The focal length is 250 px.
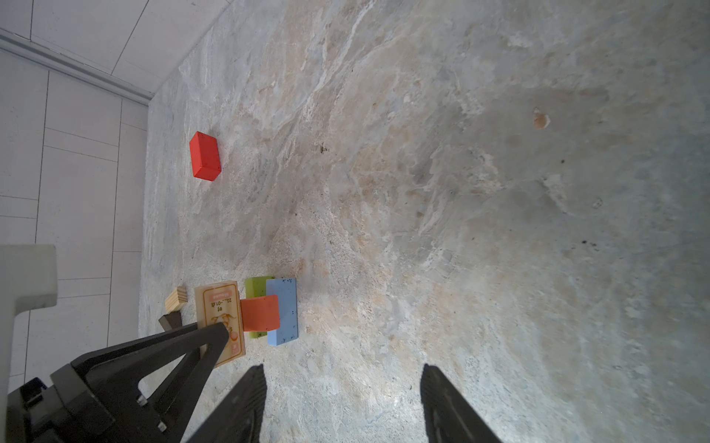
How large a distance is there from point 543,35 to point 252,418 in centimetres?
23.5

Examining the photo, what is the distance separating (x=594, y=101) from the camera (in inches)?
5.32

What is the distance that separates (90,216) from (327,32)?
2.245 ft

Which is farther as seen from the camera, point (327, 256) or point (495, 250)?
point (327, 256)

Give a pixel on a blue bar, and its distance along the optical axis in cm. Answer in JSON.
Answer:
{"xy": [284, 310], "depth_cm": 25.2}

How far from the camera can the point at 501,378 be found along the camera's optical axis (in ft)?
0.505

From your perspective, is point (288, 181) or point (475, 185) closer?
point (475, 185)

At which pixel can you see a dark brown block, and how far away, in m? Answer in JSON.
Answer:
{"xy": [171, 320], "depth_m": 0.435}

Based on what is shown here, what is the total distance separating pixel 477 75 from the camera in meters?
0.171

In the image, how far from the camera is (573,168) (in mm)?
139

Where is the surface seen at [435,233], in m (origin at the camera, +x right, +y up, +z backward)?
(0.069, 0.003, -0.183)

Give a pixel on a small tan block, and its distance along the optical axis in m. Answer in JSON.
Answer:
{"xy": [176, 299], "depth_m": 0.429}

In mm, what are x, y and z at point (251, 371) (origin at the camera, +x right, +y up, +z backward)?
(-31, -43, -87)

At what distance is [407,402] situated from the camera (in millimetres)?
189

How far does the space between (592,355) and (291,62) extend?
356 millimetres

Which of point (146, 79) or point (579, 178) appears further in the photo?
point (146, 79)

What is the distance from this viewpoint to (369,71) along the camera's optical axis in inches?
8.88

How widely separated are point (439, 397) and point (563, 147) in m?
0.151

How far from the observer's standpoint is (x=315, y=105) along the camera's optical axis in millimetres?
267

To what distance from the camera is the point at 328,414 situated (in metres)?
0.235
